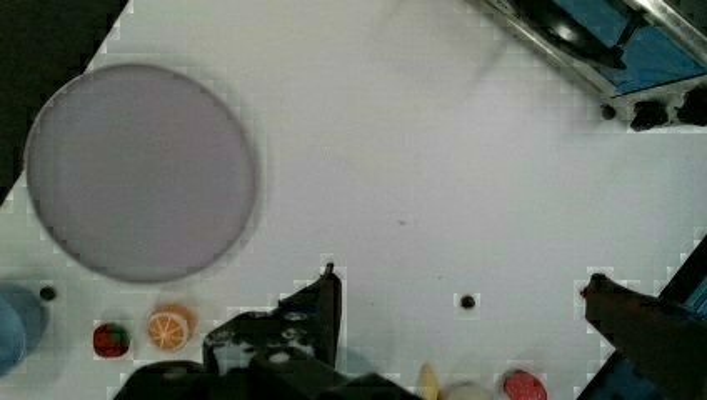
Query: Compute the depth of the surface at 451,277 in camera coordinates.
(A) 16.1 inches
(B) 23.6 inches
Result: B
Query: Kindly provide the distance between the surface at 451,277 and the surface at 195,45.
(A) 10.2 inches
(B) 6.6 inches
(C) 15.6 inches
Result: C
Query: how far away is the surface at 195,45 from the camera in this shot
(A) 11.3 inches
(B) 23.2 inches
Result: B
Query: If I'm looking through this camera, how far away is the surface at 571,147?
(A) 23.8 inches
(B) 7.1 inches
(C) 13.0 inches
Result: A
Query: So how far is the surface at 334,262 from the surface at 60,267?
(A) 18.2 inches
(B) 12.3 inches
Result: B
